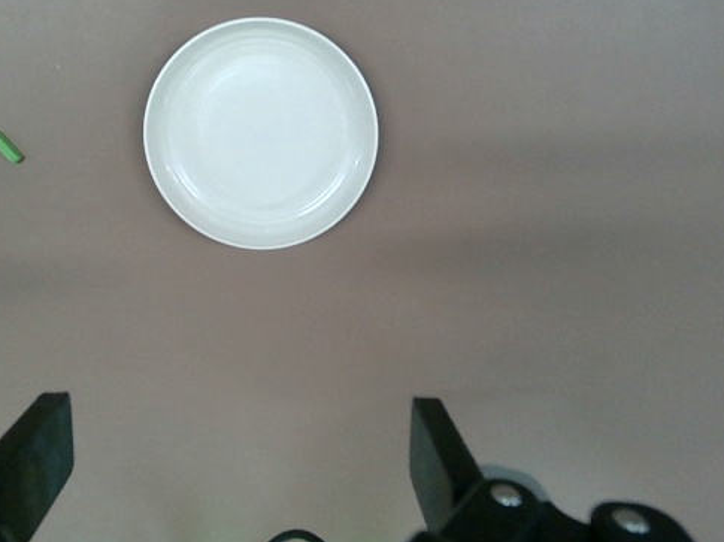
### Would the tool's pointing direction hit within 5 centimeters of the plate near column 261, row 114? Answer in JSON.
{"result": false}

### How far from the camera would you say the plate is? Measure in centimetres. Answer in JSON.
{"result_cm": 50.5}

